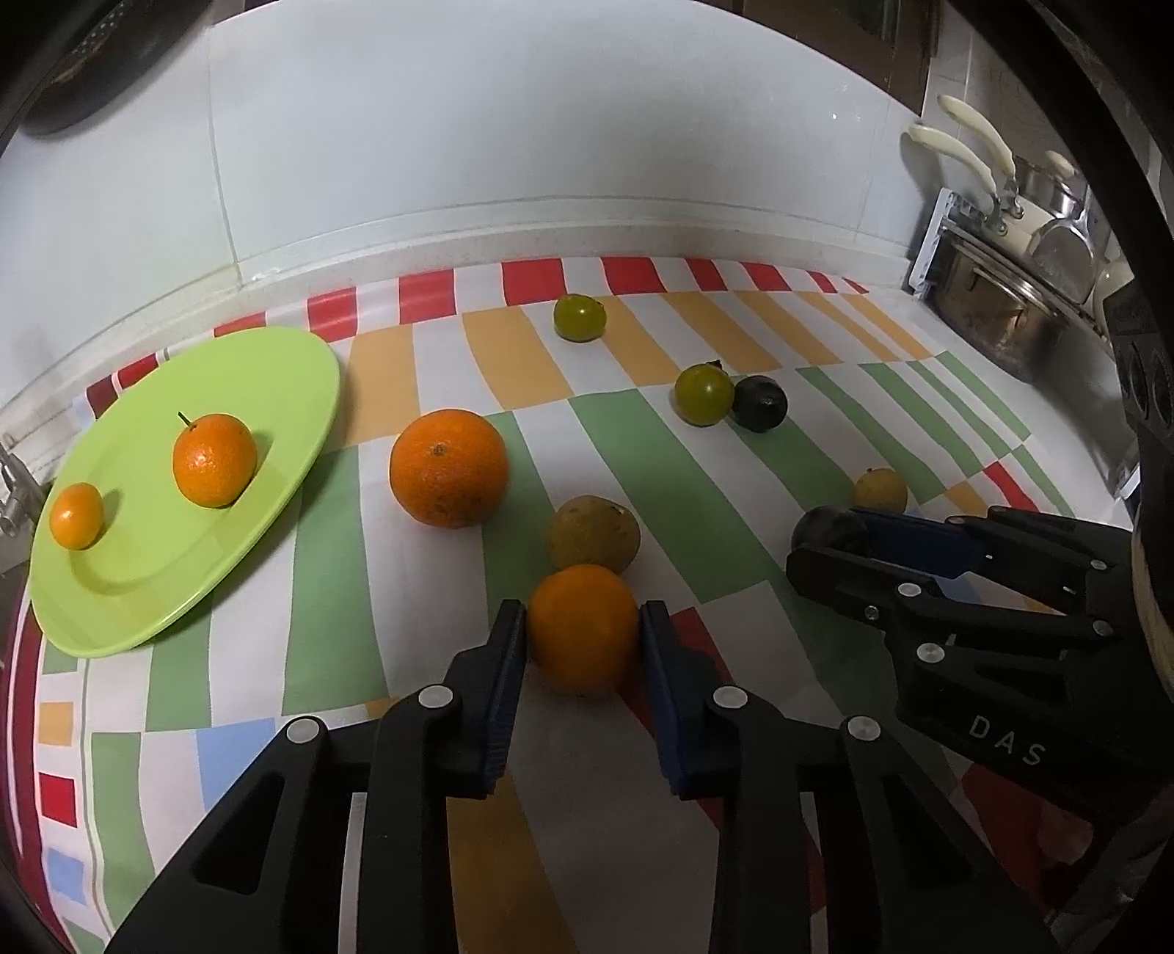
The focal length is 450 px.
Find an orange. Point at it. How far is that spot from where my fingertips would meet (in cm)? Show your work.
Where the fingertips would meet: at (580, 615), depth: about 13.1 cm
Orange: at (450, 465), depth: about 13.6 cm
Ahead = object depth - fingertip depth = 13.6 - 13.1 = 0.5 cm
Right of the fingertips: about -4.0 cm
Down from the fingertips: about -4.5 cm
Straight-line distance = sqrt(ahead^2 + right^2 + down^2) = sqrt(0.5^2 + (-4.0)^2 + (-4.5)^2) = 6.0 cm
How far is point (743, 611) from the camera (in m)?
0.140
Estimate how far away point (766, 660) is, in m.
0.128
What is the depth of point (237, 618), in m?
0.121
